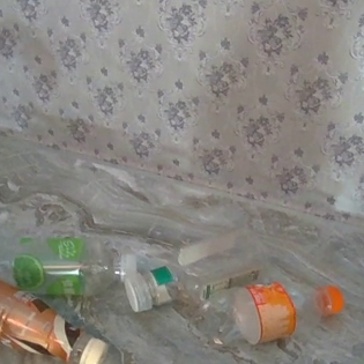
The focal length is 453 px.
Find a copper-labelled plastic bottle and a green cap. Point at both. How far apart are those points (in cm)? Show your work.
Copper-labelled plastic bottle: pixel (22, 321), depth ≈ 45.3 cm
Green cap: pixel (162, 276), depth ≈ 49.3 cm
Difference in the image plane ≈ 14.9 cm
Depth difference = 49.3 - 45.3 = 4.0 cm
Distance = sqrt(difference in the image plane^2 + depth difference^2) = sqrt(14.9^2 + 4.0^2) = 15.4 cm
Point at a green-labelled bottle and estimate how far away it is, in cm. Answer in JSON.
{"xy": [51, 268], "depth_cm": 50.4}
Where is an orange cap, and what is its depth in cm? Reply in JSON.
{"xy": [330, 300], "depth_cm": 48.7}
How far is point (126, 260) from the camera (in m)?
0.518
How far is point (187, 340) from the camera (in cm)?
49.0
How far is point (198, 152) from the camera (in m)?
0.674
